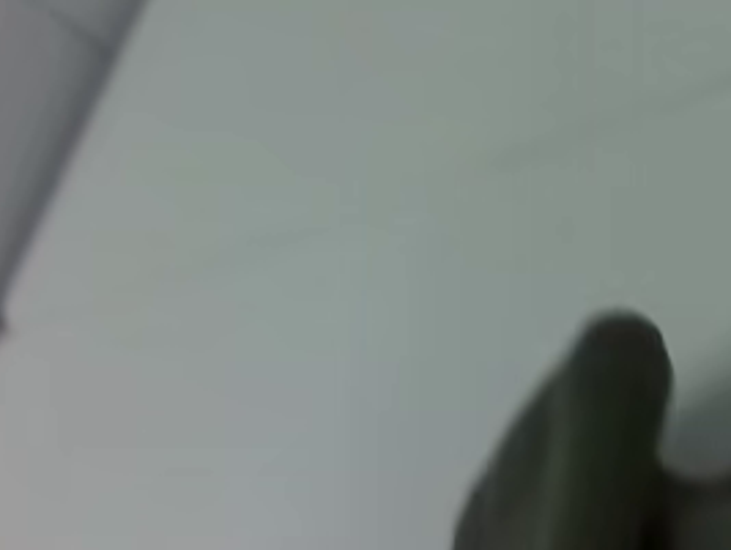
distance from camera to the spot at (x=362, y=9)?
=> Estimated at 70.4 centimetres.
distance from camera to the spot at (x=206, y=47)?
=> Estimated at 83.9 centimetres.
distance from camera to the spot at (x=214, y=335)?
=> Estimated at 65.5 centimetres.
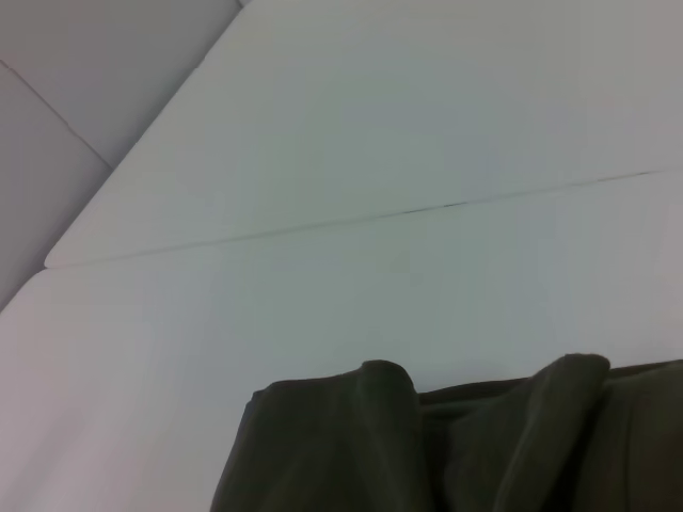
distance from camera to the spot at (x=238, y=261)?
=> Estimated at 52.0 centimetres.
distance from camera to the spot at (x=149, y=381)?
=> Estimated at 47.1 centimetres.
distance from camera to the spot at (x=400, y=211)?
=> Estimated at 43.8 centimetres.
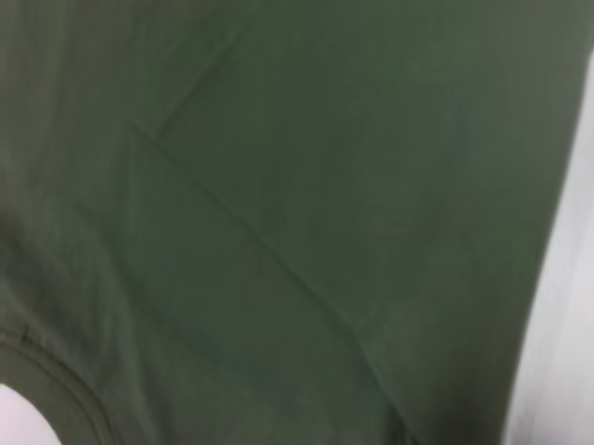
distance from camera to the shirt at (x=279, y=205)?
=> Estimated at 23.2 centimetres.
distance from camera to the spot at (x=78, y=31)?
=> Estimated at 27.8 centimetres.
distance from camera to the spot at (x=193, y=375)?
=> Estimated at 24.3 centimetres.
